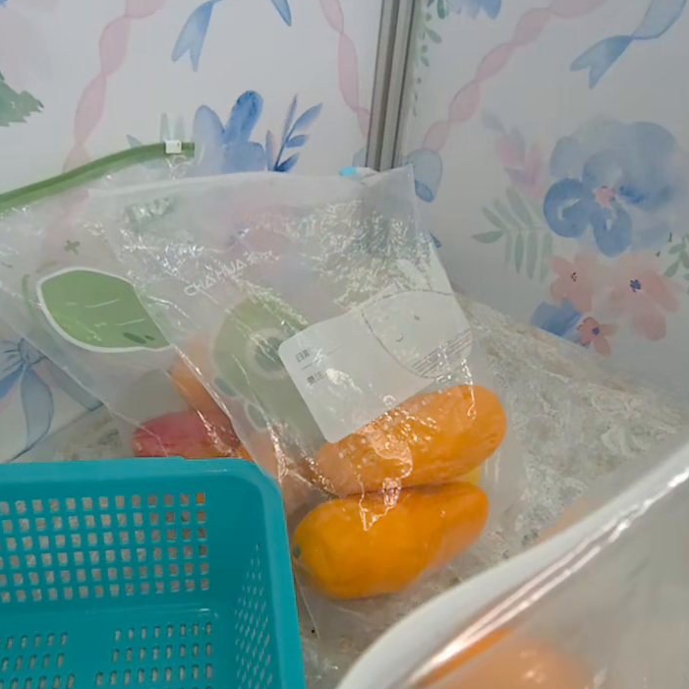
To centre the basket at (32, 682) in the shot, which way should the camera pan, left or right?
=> left
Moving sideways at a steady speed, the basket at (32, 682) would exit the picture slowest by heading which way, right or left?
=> right
